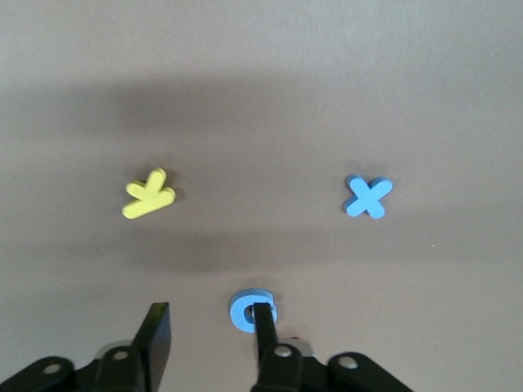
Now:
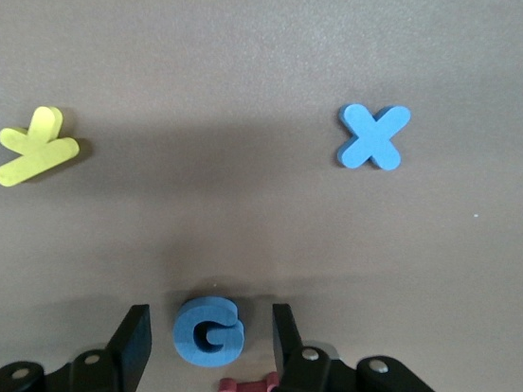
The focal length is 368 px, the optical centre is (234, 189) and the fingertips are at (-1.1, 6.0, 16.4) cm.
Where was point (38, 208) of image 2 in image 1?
[147, 231]
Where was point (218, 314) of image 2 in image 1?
[261, 301]
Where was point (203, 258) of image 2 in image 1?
[251, 264]
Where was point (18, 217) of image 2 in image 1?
[134, 236]
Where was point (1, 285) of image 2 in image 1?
[120, 278]
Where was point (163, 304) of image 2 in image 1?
[225, 292]
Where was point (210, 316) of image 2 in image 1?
[255, 301]
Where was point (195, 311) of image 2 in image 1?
[246, 297]
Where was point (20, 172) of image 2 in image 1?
[139, 210]
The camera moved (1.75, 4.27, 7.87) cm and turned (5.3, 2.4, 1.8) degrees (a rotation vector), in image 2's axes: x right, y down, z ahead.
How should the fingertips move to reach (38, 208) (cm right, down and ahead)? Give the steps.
Match in image 1: (147, 231)
Lens distortion: small
Corrected for the turn = (147, 231) rotated by (-5.3, -2.4, -1.8) degrees = (131, 270)
Parallax in x = 131 - 38 = 93 px
Pixels from centre = 131 - 234 = -103 px
Depth = (focal length × move right - pixels from centre × move ahead) / parallax = (368 × 1.75 - (-103) × 7.87) / 93 = (644 - (-810.61)) / 93 = 1454.61 / 93 = 15.6 cm
Right of the camera = (x - centre x) × depth / focal length = (38 - 234) × 15.6 / 368 = -8.3 cm
Down from the camera = (y - centre y) × depth / focal length = (208 - 189) × 15.6 / 368 = 0.8 cm
Offset = (right, down, depth) - fingertips = (-8.3, 0.8, 15.6) - (-1.1, 6.0, 16.4) = (-7.2, -5.2, -0.8) cm
Between the fingers? no
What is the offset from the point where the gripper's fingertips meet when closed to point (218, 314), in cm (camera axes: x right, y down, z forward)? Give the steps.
Match in image 1: (261, 301)
Lens distortion: small
Corrected for the turn = (261, 301) rotated by (-5.3, -2.4, -1.8) degrees = (250, 338)
Parallax in x = 250 - 218 = 32 px
Pixels from centre = 250 - 234 = 16 px
Depth = (focal length × move right - pixels from centre × move ahead) / parallax = (368 × 1.75 - 16 × 7.87) / 32 = (644 - 125.92) / 32 = 518.08 / 32 = 16.2 cm
Right of the camera = (x - centre x) × depth / focal length = (218 - 234) × 16.2 / 368 = -0.7 cm
Down from the camera = (y - centre y) × depth / focal length = (314 - 189) × 16.2 / 368 = 5.5 cm
Offset = (right, down, depth) - fingertips = (-0.7, 5.5, 16.2) - (-1.1, 6.0, 16.4) = (0.4, -0.5, -0.2) cm
Between the fingers? yes
